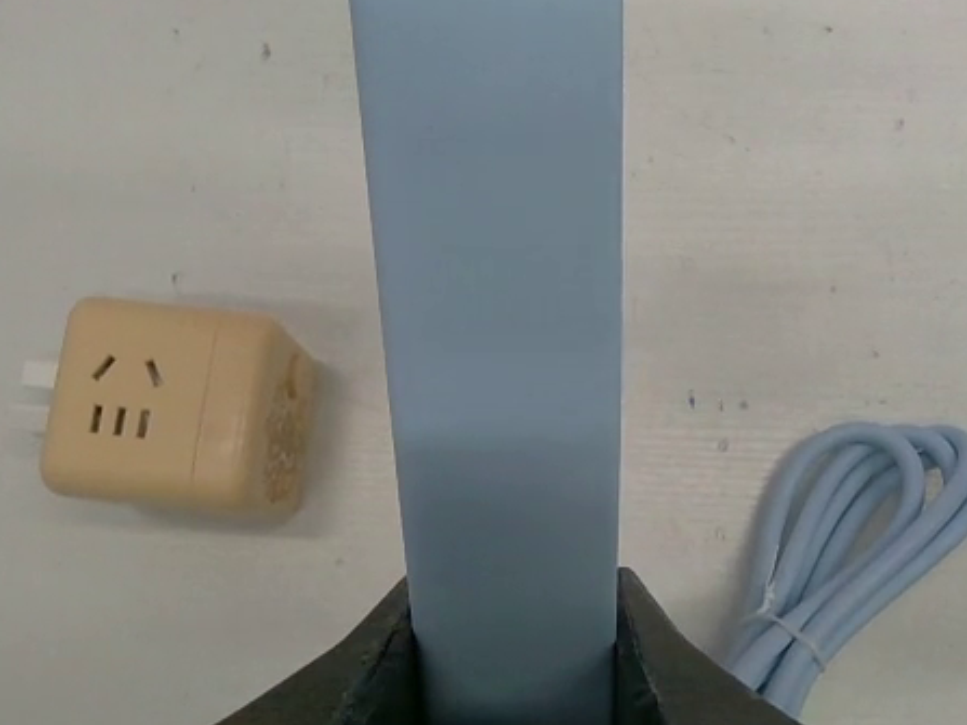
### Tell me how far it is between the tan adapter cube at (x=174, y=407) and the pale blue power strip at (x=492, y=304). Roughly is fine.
Around 17 cm.

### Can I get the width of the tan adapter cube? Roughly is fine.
Around 8 cm.

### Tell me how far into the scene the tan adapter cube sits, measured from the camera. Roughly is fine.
Around 23 cm.

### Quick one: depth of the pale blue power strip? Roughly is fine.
Around 9 cm.

